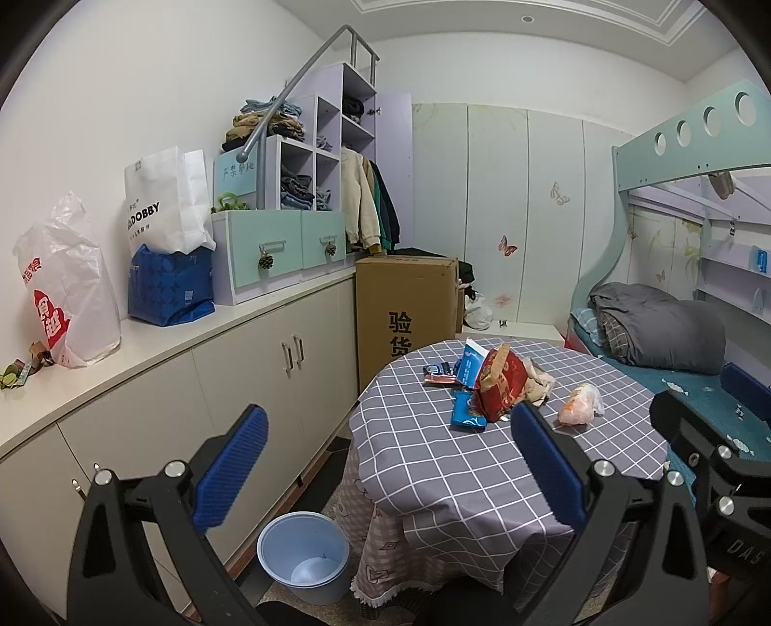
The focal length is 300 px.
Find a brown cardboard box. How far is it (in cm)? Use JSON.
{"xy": [405, 296], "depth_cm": 130.4}
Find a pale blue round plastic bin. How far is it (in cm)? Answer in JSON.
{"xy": [303, 548], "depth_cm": 69.9}
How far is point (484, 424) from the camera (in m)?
0.386
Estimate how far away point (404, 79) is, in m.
1.577
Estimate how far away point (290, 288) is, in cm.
106.4
